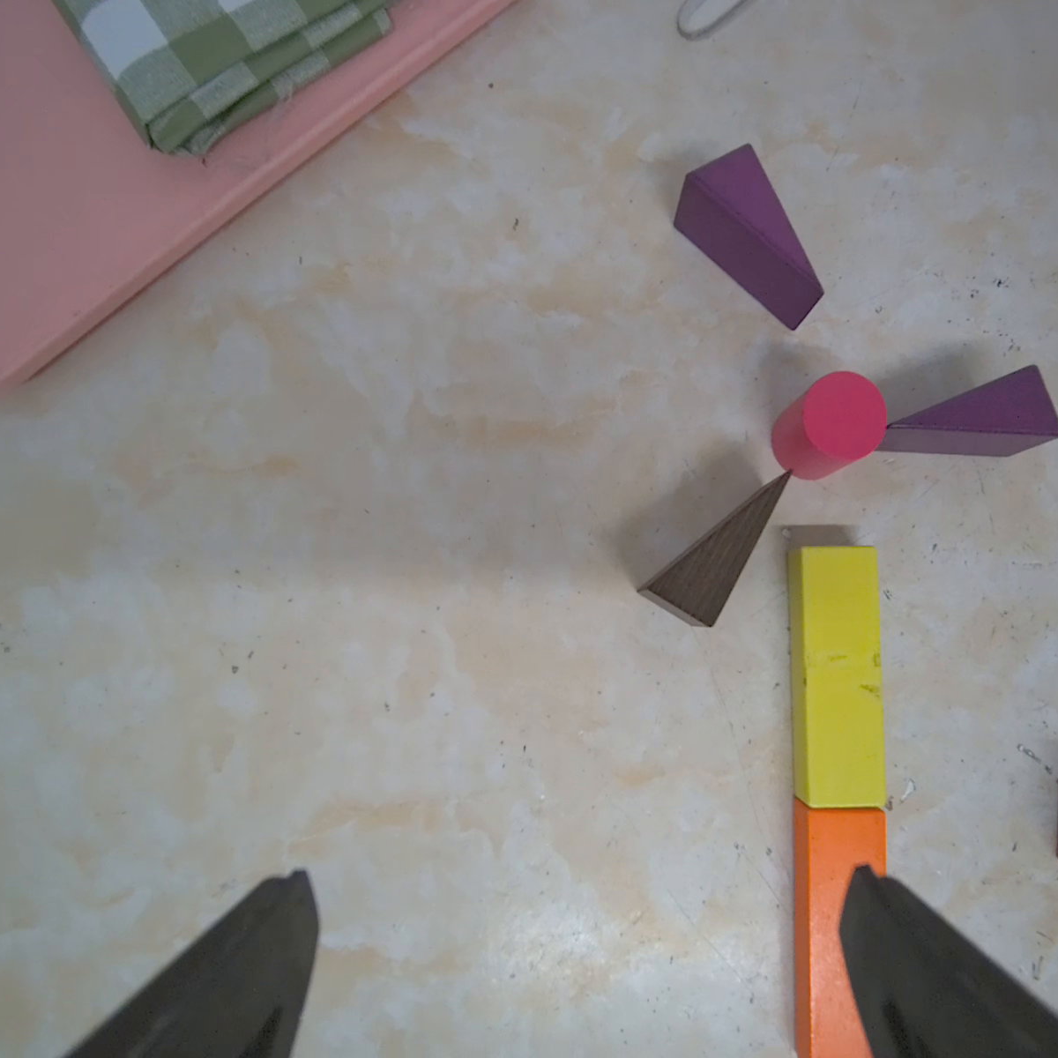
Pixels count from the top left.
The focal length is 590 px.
Prompt: If I poke the orange bar near (838, 835) on its left side, will it slide toward the centre of the photo?
Response: no

Prompt: One statement says the purple block near (732, 218) is right of the image centre; another says it is left. Which should be rejected, the second or the first?
Response: the second

